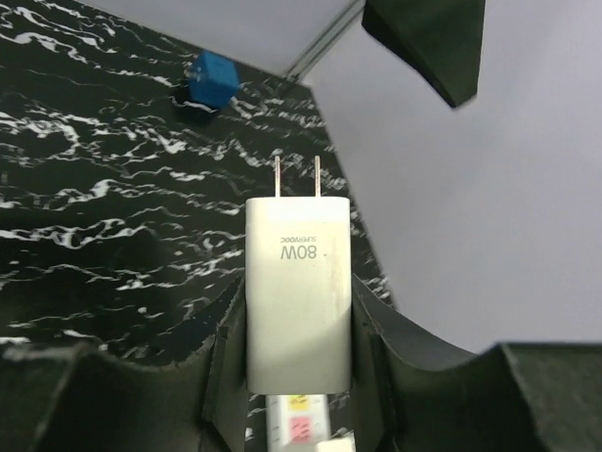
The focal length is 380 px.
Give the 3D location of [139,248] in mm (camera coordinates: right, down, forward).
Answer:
(-198, 28, 467)

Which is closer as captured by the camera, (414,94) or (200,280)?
(200,280)

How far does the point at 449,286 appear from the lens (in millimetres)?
702

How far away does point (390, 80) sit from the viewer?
780 millimetres

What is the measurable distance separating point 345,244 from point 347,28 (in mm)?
861

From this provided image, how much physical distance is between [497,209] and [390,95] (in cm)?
31.5

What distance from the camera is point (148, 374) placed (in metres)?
0.044

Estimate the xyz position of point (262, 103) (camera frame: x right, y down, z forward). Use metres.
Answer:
(-0.078, -0.247, 0.774)

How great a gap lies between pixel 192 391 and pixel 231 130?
65.3 cm

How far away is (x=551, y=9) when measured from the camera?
0.578 m

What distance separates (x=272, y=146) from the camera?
734 mm

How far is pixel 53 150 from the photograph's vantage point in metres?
0.449

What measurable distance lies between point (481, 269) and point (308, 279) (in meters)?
0.639

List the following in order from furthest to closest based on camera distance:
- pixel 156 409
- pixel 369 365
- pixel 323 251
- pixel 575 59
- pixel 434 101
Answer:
1. pixel 434 101
2. pixel 575 59
3. pixel 323 251
4. pixel 369 365
5. pixel 156 409

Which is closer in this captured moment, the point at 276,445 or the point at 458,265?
the point at 276,445

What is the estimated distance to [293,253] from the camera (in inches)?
4.26

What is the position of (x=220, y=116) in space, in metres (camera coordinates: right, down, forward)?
(-0.141, -0.191, 0.671)

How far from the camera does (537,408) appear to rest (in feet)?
0.102

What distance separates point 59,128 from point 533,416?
1.812 ft

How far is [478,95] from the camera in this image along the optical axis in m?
0.657

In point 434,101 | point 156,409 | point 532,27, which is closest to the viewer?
point 156,409

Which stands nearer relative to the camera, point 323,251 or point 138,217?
point 323,251

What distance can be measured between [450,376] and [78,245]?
0.460 m
